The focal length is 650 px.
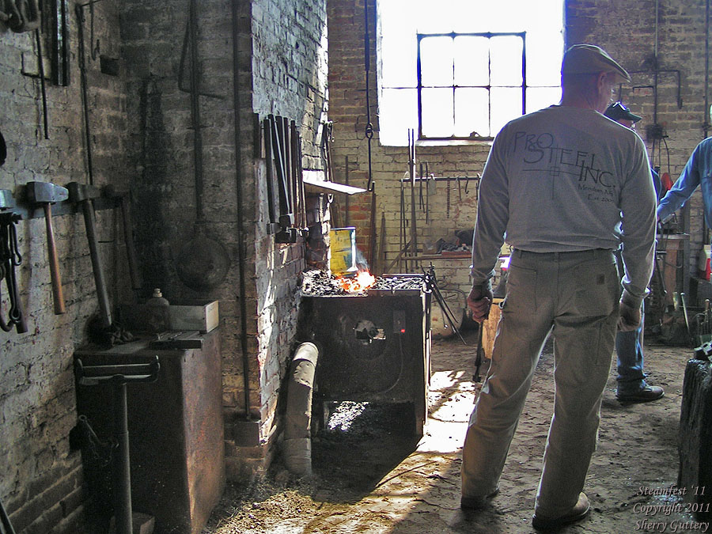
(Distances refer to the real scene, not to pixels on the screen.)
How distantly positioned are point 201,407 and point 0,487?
938 mm

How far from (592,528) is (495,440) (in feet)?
2.08

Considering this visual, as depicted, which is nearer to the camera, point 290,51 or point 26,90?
point 26,90

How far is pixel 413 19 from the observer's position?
25.1 feet

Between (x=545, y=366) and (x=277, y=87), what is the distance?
3.54 metres

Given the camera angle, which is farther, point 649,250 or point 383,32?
point 383,32

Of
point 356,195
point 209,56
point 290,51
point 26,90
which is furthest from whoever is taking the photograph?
point 356,195

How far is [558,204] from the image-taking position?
274 cm

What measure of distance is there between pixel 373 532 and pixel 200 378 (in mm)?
1111

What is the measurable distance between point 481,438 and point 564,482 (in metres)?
0.41

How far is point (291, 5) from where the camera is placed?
4.19 m

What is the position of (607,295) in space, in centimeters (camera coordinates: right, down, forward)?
(106, 12, 272)

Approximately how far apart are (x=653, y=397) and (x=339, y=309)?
242cm

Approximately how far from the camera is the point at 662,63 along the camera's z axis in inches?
290

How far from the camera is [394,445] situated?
427cm

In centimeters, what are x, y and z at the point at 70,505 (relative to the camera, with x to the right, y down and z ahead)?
(-128, 107, 288)

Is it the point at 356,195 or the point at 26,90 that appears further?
the point at 356,195

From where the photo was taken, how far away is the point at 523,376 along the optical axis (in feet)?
9.20

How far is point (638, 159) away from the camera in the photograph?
2.75 metres

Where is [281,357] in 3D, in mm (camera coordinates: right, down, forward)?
(-458, 557, 3957)

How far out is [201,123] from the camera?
11.1 ft

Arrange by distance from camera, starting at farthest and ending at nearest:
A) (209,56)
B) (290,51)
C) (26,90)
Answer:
(290,51) > (209,56) > (26,90)

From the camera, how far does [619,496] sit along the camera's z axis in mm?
3322
